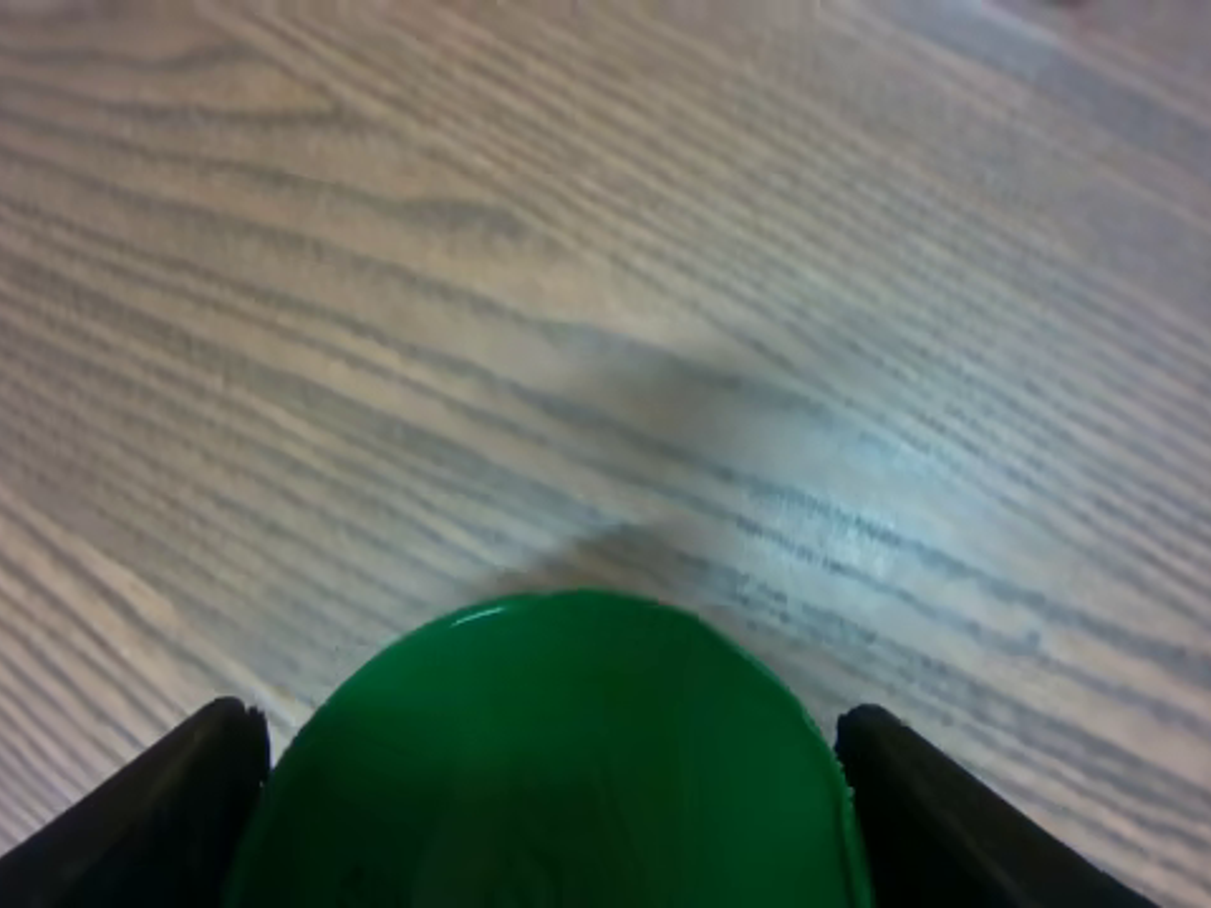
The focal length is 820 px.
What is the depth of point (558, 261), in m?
0.184
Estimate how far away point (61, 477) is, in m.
0.194
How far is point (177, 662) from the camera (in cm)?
18.6
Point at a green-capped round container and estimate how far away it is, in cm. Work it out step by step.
Pixel: (563, 757)
Endpoints: (288, 749), (826, 749)
Size in pixels = 826 - 288 = 538 px
True size: about 5.6 cm
Distance = focal length * true size / size in pixels = 820 * 5.6 / 538 = 8.5 cm
